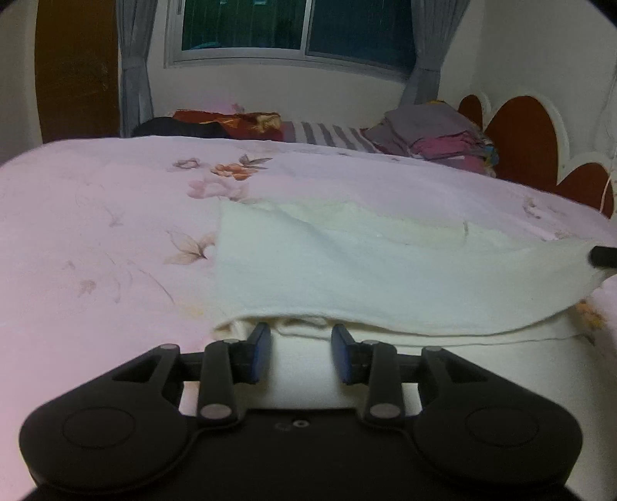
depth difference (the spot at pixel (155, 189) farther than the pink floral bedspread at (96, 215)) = 4.6 cm
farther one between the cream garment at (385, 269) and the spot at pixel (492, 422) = the cream garment at (385, 269)
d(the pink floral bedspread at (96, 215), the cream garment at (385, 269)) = 29.5 cm
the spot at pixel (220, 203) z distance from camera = 28.7 cm
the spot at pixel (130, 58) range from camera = 118.5 cm
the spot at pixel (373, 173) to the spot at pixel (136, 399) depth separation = 34.6 cm
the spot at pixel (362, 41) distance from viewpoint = 144.3 cm
